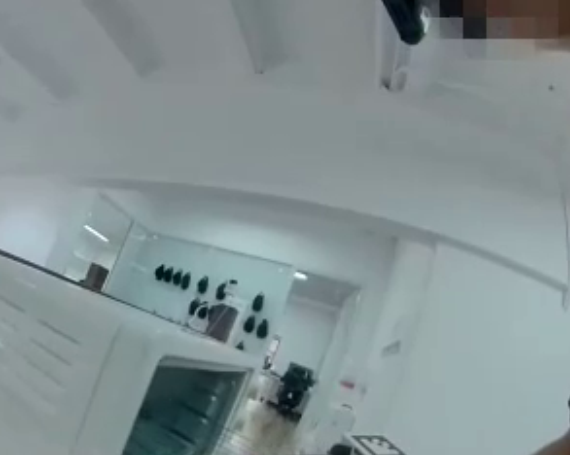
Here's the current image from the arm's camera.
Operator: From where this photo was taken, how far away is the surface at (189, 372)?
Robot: 43.1 cm
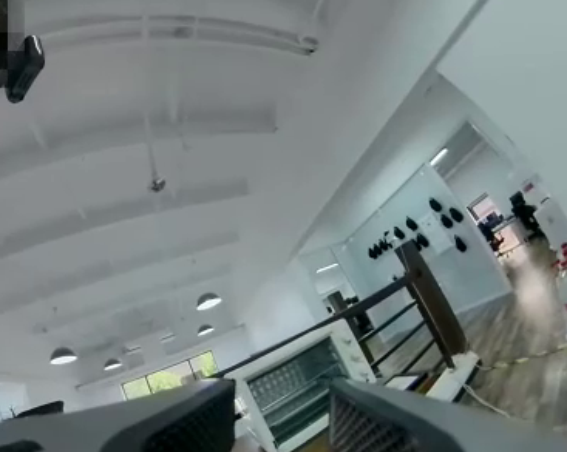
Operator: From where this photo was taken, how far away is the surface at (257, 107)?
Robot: 291.0 cm
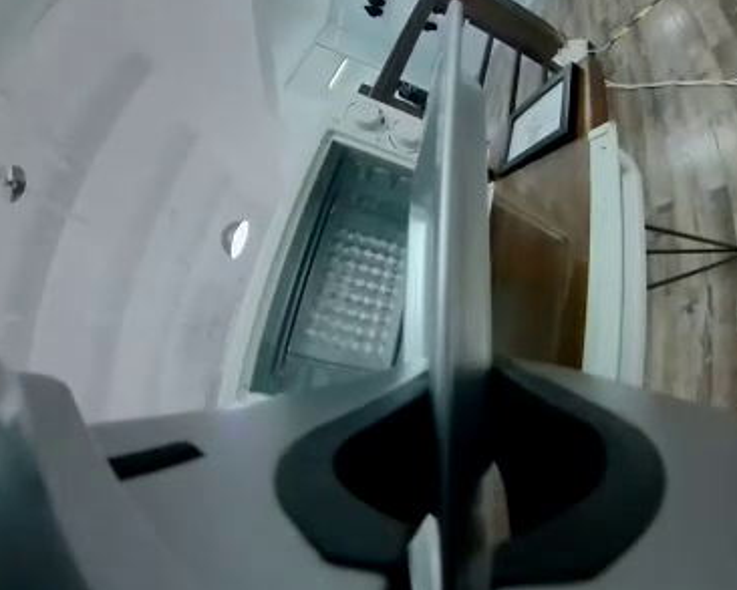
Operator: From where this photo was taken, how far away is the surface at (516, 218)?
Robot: 29.8 cm
